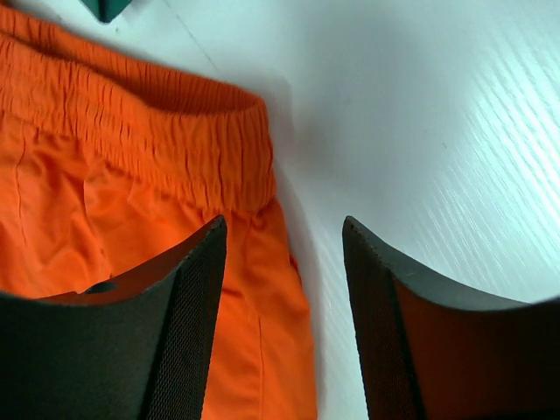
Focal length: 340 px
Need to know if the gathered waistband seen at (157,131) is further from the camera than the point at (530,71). Yes.
